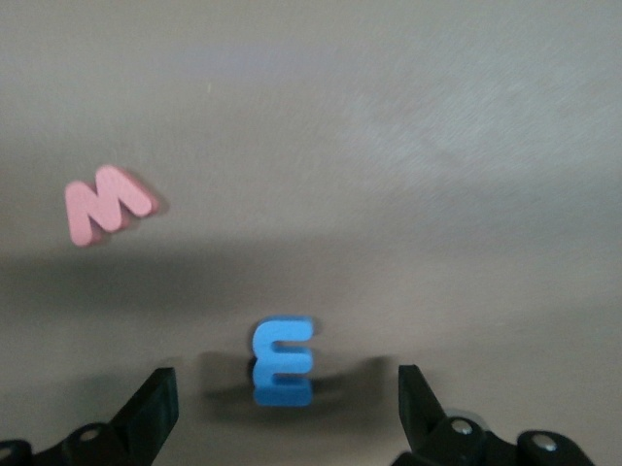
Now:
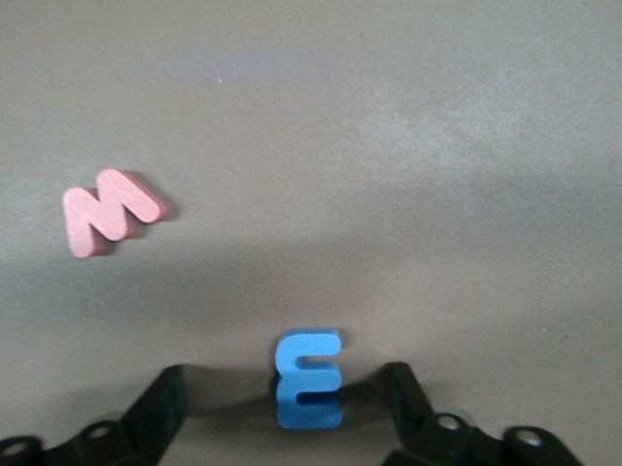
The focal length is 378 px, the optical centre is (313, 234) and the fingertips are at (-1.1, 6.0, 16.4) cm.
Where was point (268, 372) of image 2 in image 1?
[247, 353]
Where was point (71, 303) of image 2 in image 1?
[70, 289]
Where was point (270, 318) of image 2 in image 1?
[250, 306]
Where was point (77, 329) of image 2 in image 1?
[75, 312]
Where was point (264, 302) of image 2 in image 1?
[245, 291]
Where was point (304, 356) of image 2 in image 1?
[279, 341]
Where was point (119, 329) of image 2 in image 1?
[113, 313]
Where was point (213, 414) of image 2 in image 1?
[196, 390]
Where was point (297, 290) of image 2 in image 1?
[275, 282]
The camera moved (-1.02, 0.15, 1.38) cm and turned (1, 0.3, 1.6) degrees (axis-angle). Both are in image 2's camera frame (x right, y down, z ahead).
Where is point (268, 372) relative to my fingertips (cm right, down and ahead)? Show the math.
Same point in image 1: (247, 353)
Lens distortion: small
Corrected for the turn = (247, 353) rotated by (-1, -0.3, -1.6) degrees = (248, 362)
Parallax in x = 248 - 268 = -20 px
Pixels from centre = 248 - 313 = -65 px
Depth = (focal length * move right - pixels from centre * move ahead) / parallax = (378 * (-1.02) - (-65) * 1.38) / (-20) = (-385.56 - (-89.7)) / (-20) = -295.86 / (-20) = 14.8 cm
Right of the camera = (x - centre x) * depth / focal length = (268 - 313) * 14.8 / 378 = -1.8 cm
Down from the camera = (y - centre y) * depth / focal length = (372 - 234) * 14.8 / 378 = 5.4 cm
Offset = (right, down, depth) - fingertips = (-1.8, 5.4, 14.8) - (-1.1, 6.0, 16.4) = (-0.7, -0.6, -1.6) cm
Between the fingers? yes
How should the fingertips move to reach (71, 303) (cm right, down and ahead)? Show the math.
Same point in image 1: (70, 289)
Lens distortion: small
Corrected for the turn = (70, 289) rotated by (-1, -0.3, -1.6) degrees = (68, 303)
Parallax in x = 68 - 71 = -3 px, too small to triangulate
Estimated depth ~ 14.5 cm
Right of the camera = (x - centre x) * depth / focal length = (71 - 313) * 14.5 / 378 = -9.3 cm
Down from the camera = (y - centre y) * depth / focal length = (303 - 234) * 14.5 / 378 = 2.6 cm
Offset = (right, down, depth) - fingertips = (-9.3, 2.6, 14.5) - (-1.1, 6.0, 16.4) = (-8.2, -3.4, -1.9) cm
Between the fingers? no
